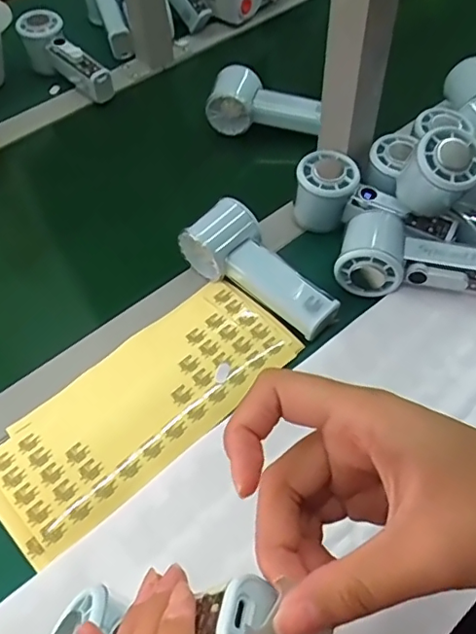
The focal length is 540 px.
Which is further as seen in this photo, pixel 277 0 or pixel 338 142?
pixel 277 0

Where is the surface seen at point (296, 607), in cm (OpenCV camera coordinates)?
(1.9, 9.5, 17.6)

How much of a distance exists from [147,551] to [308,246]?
326 mm

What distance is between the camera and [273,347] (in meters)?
0.457

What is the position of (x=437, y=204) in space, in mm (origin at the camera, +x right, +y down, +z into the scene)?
(182, -102, 497)

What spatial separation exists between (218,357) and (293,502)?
248 mm

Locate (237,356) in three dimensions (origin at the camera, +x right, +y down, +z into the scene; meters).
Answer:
(-0.001, 0.033, 0.450)

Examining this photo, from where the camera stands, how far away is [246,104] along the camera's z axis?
2.006 feet

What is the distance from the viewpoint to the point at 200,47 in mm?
770

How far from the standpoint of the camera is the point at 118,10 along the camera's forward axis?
2.407 ft

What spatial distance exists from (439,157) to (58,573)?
16.59 inches

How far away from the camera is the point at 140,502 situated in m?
0.388

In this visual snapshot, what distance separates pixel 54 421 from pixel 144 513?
10.3cm

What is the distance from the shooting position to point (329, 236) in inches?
21.20

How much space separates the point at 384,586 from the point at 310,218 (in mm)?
408

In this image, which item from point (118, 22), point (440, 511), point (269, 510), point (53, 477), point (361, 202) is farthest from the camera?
point (118, 22)

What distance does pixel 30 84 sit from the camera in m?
0.710

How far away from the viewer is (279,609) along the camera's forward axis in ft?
0.580

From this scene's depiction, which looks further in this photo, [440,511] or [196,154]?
[196,154]

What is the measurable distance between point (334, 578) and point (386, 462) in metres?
0.042

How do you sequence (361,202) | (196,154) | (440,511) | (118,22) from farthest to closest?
(196,154) > (118,22) > (361,202) > (440,511)

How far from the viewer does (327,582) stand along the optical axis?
17.6 cm

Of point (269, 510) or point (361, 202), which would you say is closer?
point (269, 510)
